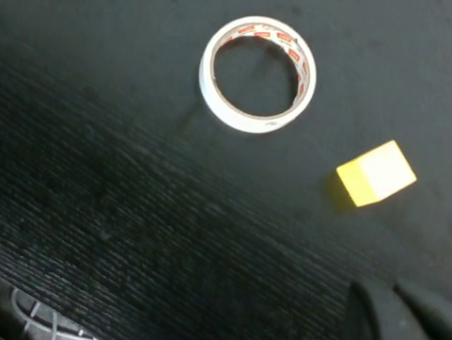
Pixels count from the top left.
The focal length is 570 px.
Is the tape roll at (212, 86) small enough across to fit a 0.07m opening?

no

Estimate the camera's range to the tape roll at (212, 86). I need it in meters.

The tape roll at (212, 86) sits 0.447m from the camera.

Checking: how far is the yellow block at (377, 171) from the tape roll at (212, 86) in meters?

The segment joining the yellow block at (377, 171) and the tape roll at (212, 86) has a length of 0.142m.

